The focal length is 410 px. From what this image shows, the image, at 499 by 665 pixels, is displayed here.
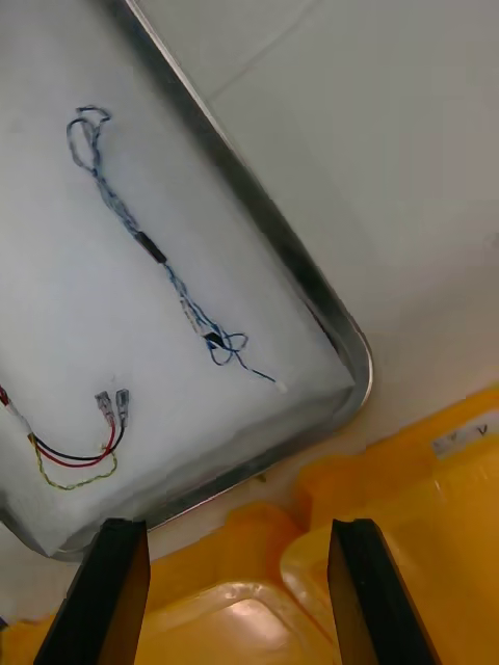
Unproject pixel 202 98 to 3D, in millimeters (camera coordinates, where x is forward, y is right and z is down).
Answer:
(200, -19, -115)

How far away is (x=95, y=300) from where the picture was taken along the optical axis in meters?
0.236

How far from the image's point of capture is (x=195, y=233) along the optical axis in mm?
217

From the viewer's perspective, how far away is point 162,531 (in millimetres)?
290

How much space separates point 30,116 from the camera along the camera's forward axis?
0.689 feet

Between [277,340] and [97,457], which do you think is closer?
[277,340]

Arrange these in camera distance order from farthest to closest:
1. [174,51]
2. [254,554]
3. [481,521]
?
[481,521], [254,554], [174,51]

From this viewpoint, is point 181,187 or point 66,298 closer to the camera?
point 181,187

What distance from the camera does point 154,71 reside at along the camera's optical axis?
7.68 inches

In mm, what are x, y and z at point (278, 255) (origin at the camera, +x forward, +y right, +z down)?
(190, 17, -36)

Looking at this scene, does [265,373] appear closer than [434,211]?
No

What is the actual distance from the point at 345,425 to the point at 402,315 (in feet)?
0.218

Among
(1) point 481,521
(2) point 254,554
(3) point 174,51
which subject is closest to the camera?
(3) point 174,51

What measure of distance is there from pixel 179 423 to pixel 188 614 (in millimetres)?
102

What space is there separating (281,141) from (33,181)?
134mm

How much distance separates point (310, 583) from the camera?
20.0 centimetres

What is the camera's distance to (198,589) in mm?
217

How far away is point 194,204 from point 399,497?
0.170 metres

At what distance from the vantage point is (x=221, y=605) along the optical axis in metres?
0.212

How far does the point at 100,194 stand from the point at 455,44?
182mm

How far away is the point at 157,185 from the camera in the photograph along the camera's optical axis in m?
0.212

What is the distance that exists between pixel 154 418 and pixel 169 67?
18.9cm

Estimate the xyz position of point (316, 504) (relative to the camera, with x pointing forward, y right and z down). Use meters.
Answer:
(0.232, 0.043, 0.098)
